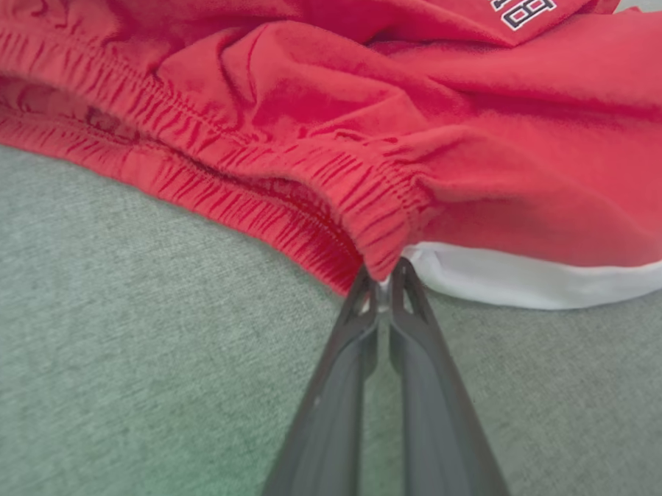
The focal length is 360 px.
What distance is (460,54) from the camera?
15.6cm

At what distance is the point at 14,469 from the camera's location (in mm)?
95

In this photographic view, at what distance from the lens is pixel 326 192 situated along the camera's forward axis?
99 mm

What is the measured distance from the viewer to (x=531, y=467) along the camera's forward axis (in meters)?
0.092

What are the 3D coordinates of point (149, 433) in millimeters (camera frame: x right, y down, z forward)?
(-48, 50, 99)

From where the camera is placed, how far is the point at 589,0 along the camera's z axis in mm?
168

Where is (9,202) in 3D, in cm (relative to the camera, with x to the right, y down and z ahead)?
(-11.5, -1.6, 14.0)

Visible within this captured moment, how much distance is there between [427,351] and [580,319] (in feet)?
0.280

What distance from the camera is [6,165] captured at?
0.152 metres

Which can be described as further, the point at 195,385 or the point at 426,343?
the point at 195,385

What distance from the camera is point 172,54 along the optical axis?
14.0 cm

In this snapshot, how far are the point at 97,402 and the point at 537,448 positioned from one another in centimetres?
12.6

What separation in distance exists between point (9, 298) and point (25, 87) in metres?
0.083

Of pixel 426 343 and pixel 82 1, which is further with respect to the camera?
pixel 82 1

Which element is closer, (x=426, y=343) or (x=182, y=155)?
(x=426, y=343)

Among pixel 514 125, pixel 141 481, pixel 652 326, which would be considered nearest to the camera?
pixel 141 481

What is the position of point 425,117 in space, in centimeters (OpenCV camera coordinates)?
(4.0, -5.5, 14.7)

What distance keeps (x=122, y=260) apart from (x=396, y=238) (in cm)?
9.1

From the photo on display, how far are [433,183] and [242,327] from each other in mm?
72

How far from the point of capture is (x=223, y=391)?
104 millimetres

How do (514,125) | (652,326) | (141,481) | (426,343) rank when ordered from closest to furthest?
1. (426,343)
2. (141,481)
3. (652,326)
4. (514,125)

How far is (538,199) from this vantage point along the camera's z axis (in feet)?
0.348

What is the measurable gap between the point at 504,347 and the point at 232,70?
0.137 m
